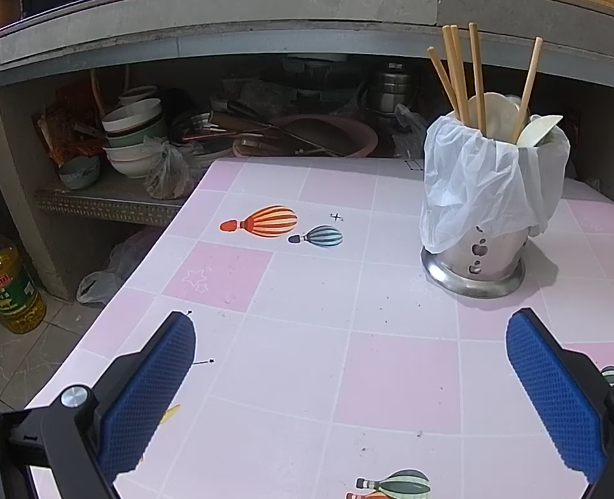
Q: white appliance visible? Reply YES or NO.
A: NO
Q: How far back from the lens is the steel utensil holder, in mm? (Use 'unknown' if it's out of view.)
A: 352
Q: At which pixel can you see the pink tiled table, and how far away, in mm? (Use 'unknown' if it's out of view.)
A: 387,375, 307 millimeters
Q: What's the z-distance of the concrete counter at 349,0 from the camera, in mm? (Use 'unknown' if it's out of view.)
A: 388
